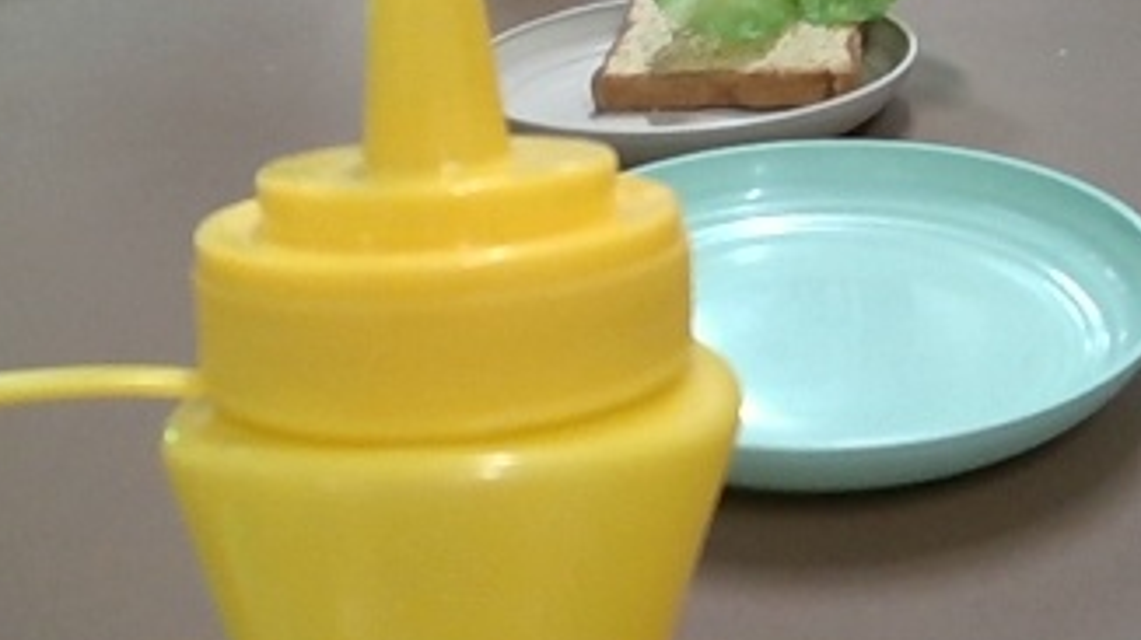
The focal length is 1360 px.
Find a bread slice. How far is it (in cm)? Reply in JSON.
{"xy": [659, 68], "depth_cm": 57.9}
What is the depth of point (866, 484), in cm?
31.9
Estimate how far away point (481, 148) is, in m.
0.084
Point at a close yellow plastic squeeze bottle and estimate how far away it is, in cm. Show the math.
Position in the image: (449, 452)
Edge pixels: (203, 562), (732, 389)
Span in pixels = √((732 - 203)² + (562 - 389)²) = 557 px
Physical span ≈ 3.6 cm
Depth = focal length × physical span / span in pixels = 1360 × 3.6 / 557 = 8.8 cm
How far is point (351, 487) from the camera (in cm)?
8.1
